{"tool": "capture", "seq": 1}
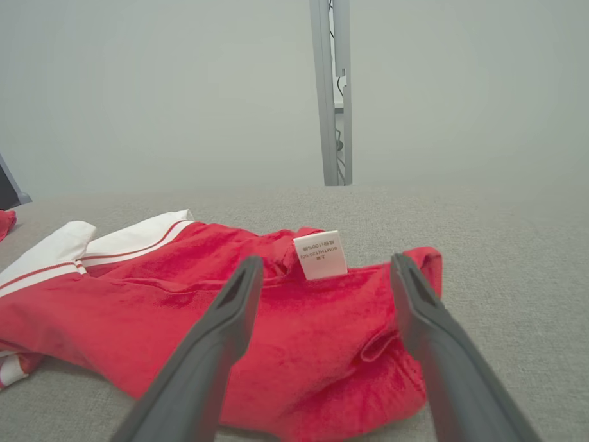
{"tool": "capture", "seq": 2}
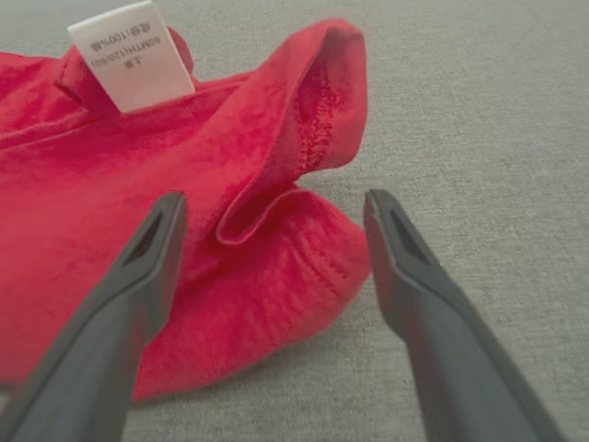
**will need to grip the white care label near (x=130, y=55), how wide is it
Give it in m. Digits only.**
0.024

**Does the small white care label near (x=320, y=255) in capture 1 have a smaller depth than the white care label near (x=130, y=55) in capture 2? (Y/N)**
N

